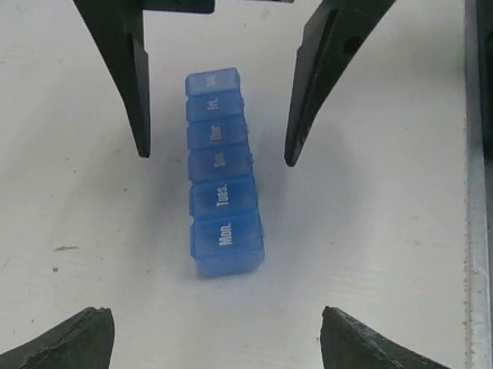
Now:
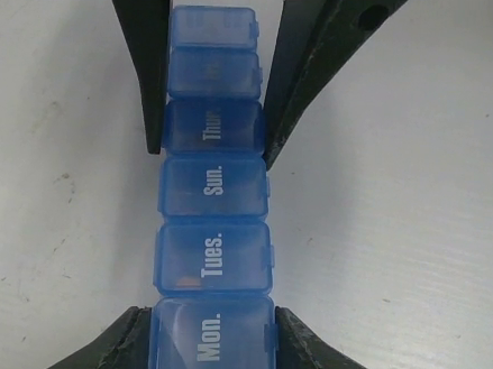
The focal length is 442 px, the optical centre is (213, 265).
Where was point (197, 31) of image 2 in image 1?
[202, 96]
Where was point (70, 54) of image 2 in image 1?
[127, 121]
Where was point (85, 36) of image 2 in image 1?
hidden
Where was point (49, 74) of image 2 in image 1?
[114, 134]
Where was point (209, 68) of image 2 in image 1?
[210, 115]
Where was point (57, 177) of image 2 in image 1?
[119, 191]
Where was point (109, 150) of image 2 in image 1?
[151, 173]
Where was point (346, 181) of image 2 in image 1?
[305, 176]
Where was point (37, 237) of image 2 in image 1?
[107, 224]
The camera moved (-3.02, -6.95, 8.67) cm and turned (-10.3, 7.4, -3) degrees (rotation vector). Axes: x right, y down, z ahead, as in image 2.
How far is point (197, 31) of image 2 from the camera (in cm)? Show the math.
Same point in image 1: (202, 96)
Lens distortion: small
Corrected for the turn = (202, 96) rotated by (10.3, -7.4, 3) degrees = (153, -8)
Shift in x = 153 - 197 = -44 px
Pixels from centre = 153 - 213 = -60 px
Depth = (focal length * move right - pixels from centre * move ahead) / shift = (442 * (-3.02) - (-60) * 8.67) / (-44) = (-1334.84 - (-520.2)) / (-44) = -814.64 / (-44) = 18.5 cm
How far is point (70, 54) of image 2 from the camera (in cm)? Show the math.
Same point in image 1: (127, 121)
Lens distortion: small
Corrected for the turn = (127, 121) rotated by (10.3, -7.4, 3) degrees = (67, 13)
Shift in y = 13 - 54 = -41 px
Pixels from centre = 13 - 265 = -252 px
Depth = (focal length * move down - pixels from centre * move ahead) / shift = (442 * (-6.95) - (-252) * 8.67) / (-41) = (-3071.9 - (-2184.84)) / (-41) = -887.06 / (-41) = 21.6 cm
